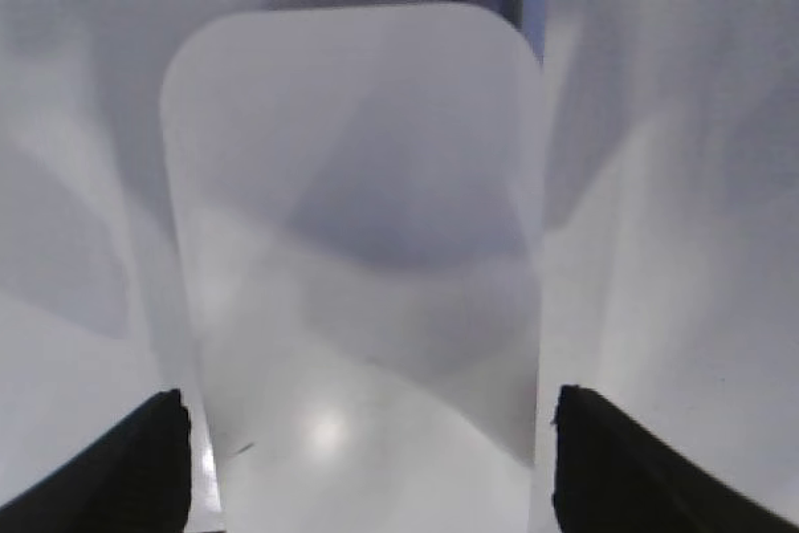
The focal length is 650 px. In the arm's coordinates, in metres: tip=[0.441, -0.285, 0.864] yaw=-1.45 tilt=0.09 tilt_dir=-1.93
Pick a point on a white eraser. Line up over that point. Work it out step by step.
White eraser: pixel (355, 320)
Going straight down, the gripper lands at: (369, 412)
Offset right in the image: about -0.002 m
Offset up in the image: about 0.018 m
Image right, in the arm's axes = (cos(yaw), sin(yaw)) = (cos(-1.45), sin(-1.45)) = (0.121, -0.993)
Image up, in the arm's axes = (-sin(yaw), cos(yaw)) = (0.993, 0.121)
Move = offset right * image right + offset up * image up = -0.002 * (0.121, -0.993) + 0.018 * (0.993, 0.121) = (0.018, 0.004) m
Target = tip + move = (0.441, -0.285) + (0.018, 0.004) = (0.459, -0.281) m
Distance to move = sqrt(0.018^2 + 0.004^2) = 0.018 m
Lined up before moving (within 0.02 m)? 0.018 < 0.02, so yes
